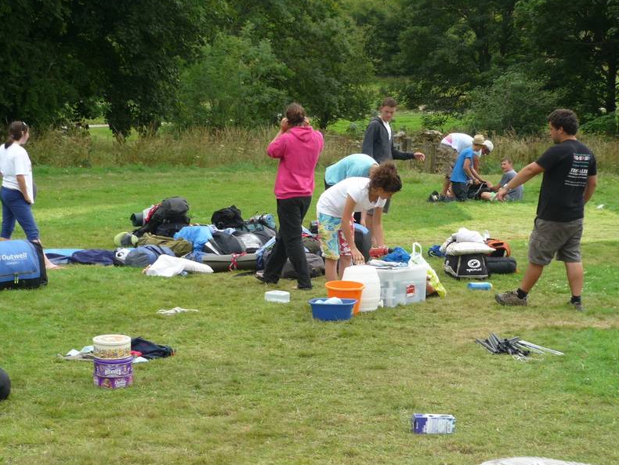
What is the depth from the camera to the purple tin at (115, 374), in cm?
604.3
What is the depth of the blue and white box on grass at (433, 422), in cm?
530.1
